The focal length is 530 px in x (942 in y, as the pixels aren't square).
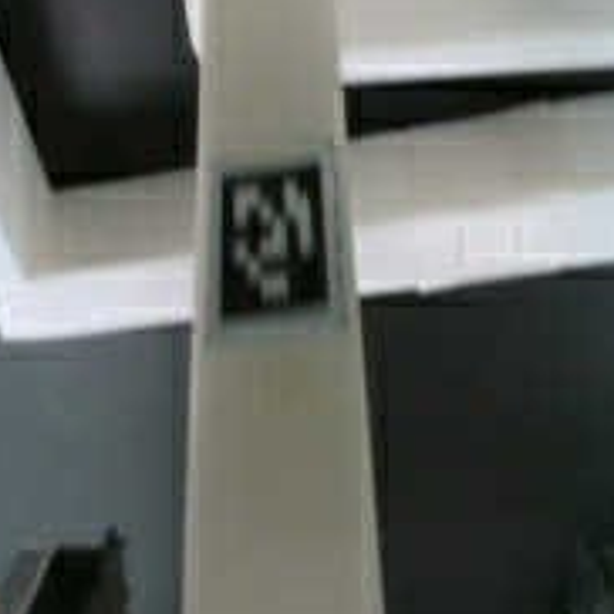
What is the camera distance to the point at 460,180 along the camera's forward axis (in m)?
0.194

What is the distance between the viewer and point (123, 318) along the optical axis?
219mm

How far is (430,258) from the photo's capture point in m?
0.198

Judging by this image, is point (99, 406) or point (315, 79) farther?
point (99, 406)

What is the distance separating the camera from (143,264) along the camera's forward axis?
8.14 inches

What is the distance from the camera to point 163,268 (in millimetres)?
206

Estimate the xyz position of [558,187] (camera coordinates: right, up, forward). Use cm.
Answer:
(8.7, 2.3, 18.5)

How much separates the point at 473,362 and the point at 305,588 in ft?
0.664

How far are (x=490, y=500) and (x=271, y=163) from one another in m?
0.258

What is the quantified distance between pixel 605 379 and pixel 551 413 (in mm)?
28

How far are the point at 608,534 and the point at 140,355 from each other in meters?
0.291

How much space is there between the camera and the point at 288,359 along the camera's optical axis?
9.7cm

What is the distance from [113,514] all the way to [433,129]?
25.3 cm

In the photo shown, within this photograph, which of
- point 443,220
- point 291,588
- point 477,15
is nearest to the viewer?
point 291,588

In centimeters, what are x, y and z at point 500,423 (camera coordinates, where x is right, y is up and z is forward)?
(10.6, -3.6, 29.0)

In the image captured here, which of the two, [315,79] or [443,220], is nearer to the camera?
[315,79]

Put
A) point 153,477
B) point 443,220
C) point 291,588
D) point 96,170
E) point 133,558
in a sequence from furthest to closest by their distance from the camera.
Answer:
point 133,558 → point 153,477 → point 96,170 → point 443,220 → point 291,588

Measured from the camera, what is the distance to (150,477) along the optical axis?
1.075 ft

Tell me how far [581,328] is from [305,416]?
209 millimetres

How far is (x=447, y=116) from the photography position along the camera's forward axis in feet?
0.678

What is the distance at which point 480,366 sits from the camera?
26.9 centimetres

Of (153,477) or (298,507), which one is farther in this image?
(153,477)

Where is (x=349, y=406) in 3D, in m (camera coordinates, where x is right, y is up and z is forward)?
(0.007, -0.010, 0.093)
